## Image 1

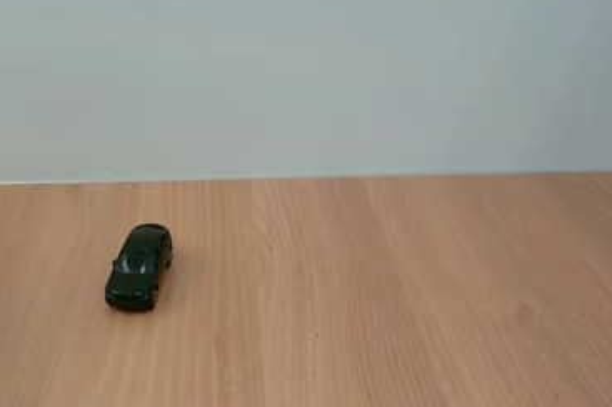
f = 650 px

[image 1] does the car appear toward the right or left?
Left.
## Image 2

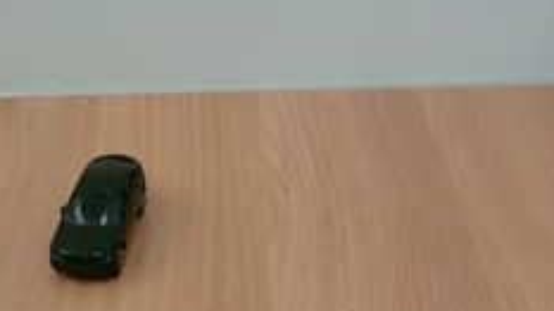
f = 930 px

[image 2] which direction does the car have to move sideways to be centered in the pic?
Right.
